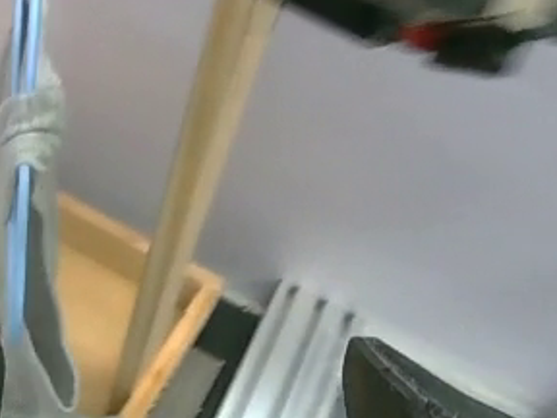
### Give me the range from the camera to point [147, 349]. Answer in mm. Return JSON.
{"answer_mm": 532}

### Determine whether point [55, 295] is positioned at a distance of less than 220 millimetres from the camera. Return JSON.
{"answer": false}

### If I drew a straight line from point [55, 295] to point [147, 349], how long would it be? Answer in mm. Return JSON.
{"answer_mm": 111}

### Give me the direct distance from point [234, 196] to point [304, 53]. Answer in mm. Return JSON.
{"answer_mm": 173}

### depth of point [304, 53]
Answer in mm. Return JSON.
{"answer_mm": 558}

